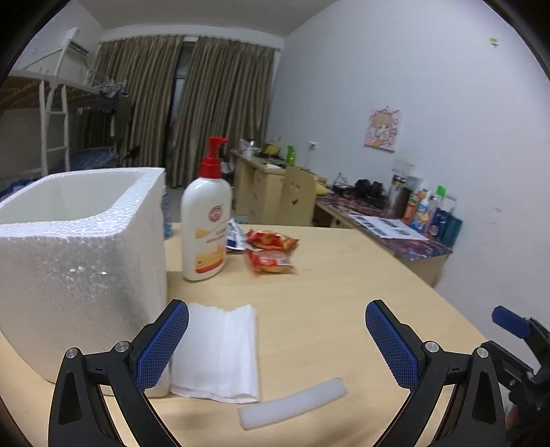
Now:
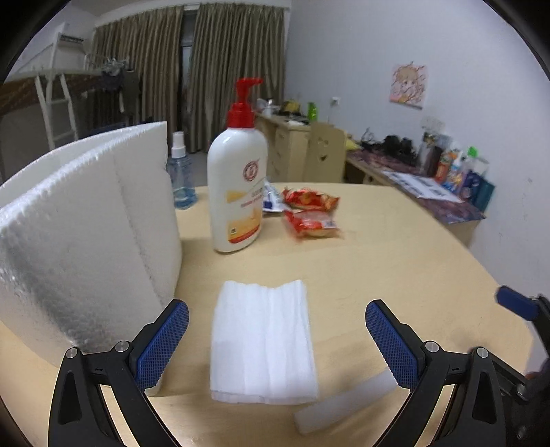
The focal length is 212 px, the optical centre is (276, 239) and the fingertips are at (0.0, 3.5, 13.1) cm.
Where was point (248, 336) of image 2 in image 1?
[205, 346]
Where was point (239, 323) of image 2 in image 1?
[199, 336]
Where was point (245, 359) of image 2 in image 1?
[201, 364]
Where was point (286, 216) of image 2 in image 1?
[247, 254]
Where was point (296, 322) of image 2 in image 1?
[244, 337]
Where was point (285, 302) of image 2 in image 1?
[236, 322]
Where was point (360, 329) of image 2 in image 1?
[306, 346]
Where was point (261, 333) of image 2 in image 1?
[216, 345]
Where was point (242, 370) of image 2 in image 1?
[198, 372]
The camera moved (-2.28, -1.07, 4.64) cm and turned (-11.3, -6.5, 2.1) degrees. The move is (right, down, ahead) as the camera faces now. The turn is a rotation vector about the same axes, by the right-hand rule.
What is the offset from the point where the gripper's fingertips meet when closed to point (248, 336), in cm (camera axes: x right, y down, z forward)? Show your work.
Match in image 1: (205, 346)
Lens distortion: too large to triangulate
Depth by eye ≈ 16.4 cm
Right of the camera ≈ -2.4 cm
Down from the camera ≈ 8.1 cm
Offset = (right, down, depth) - fingertips = (-2.4, 8.1, 16.4) - (0.0, 3.5, 13.1) = (-2.4, 4.6, 3.3) cm
Between the fingers? no
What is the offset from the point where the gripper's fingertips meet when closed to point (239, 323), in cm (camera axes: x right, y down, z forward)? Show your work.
Match in image 1: (199, 336)
Lens distortion: too large to triangulate
Depth by eye ≈ 17.3 cm
Right of the camera ≈ -3.3 cm
Down from the camera ≈ 7.4 cm
Offset = (right, down, depth) - fingertips = (-3.3, 7.4, 17.3) - (0.0, 3.5, 13.1) = (-3.3, 3.9, 4.2) cm
Between the fingers? no
